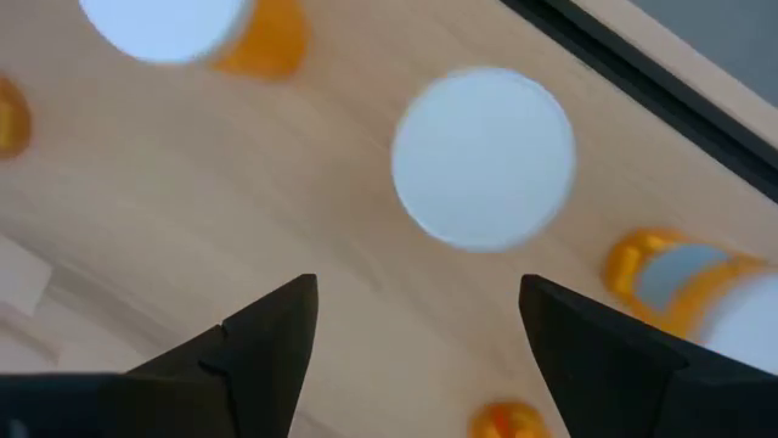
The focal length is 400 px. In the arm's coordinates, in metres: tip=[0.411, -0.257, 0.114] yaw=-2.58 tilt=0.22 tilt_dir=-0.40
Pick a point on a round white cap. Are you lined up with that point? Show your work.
Round white cap: at (738, 333)
Spot straight below the gripper: (428, 235)
Offset right in the image ~ 0.087 m
Offset up in the image ~ -0.011 m
Image right, in the arm's axes = (cos(yaw), sin(yaw)) = (cos(-2.58), sin(-2.58)) = (-0.846, -0.533)
Image up, in the arm's axes = (-sin(yaw), cos(yaw)) = (0.533, -0.846)
Move = offset right * image right + offset up * image up = 0.087 * (-0.846, -0.533) + (-0.011) * (0.533, -0.846) = (-0.079, -0.037) m
Goal = tip + move = (0.411, -0.257) + (-0.079, -0.037) = (0.332, -0.294) m
Length of the move = sqrt((-0.079)**2 + (-0.037)**2) = 0.087 m
Lined up (within 0.02 m)? 0.087 >= 0.02, so no
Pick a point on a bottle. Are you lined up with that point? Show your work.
Bottle: at (695, 287)
Spot straight below the gripper: (428, 235)
Offset right in the image ~ 0.082 m
Offset up in the image ~ -0.002 m
Image right, in the arm's axes = (cos(yaw), sin(yaw)) = (cos(-2.58), sin(-2.58)) = (-0.846, -0.533)
Image up, in the arm's axes = (-sin(yaw), cos(yaw)) = (0.533, -0.846)
Move = offset right * image right + offset up * image up = 0.082 * (-0.846, -0.533) + (-0.002) * (0.533, -0.846) = (-0.070, -0.042) m
Goal = tip + move = (0.411, -0.257) + (-0.070, -0.042) = (0.341, -0.299) m
Length of the move = sqrt((-0.070)**2 + (-0.042)**2) = 0.082 m
Lined up (within 0.02 m)? 0.082 >= 0.02, so no
